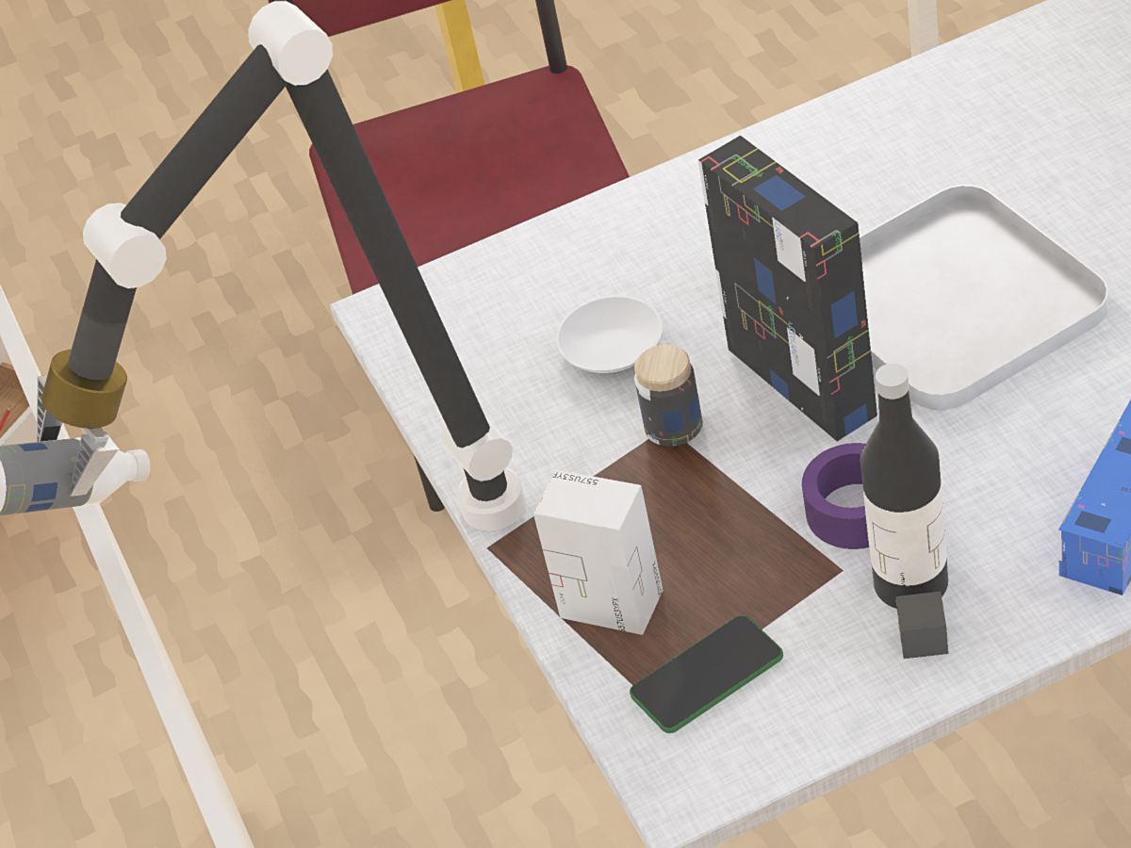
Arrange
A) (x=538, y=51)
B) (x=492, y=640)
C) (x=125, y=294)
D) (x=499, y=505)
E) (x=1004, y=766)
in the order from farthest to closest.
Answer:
(x=538, y=51) → (x=492, y=640) → (x=1004, y=766) → (x=499, y=505) → (x=125, y=294)

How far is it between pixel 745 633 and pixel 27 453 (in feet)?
2.412

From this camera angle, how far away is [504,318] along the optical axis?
9.208 feet

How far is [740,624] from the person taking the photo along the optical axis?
241.9 centimetres

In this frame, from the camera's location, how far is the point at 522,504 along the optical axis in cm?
257.6

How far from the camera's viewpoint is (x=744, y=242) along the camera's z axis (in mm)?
2518

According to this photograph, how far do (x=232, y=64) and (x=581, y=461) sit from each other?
88.64 inches

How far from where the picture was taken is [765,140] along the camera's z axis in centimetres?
295.5

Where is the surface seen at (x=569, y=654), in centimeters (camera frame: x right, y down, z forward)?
(0.4, 23.6, 243.9)

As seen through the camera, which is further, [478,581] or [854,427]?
[478,581]

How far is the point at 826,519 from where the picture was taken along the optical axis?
8.058 ft

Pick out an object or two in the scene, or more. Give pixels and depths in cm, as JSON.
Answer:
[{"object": "phone", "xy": [706, 674], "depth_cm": 238.1}, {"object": "bottle", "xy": [52, 476], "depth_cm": 219.0}]

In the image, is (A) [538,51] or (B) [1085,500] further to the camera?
(A) [538,51]

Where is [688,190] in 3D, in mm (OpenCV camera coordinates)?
(151, -285, 2913)

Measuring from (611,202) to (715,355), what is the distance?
31.3 cm

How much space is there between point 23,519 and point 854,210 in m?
1.649

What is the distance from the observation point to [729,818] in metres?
2.268

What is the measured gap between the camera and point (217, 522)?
3787 mm
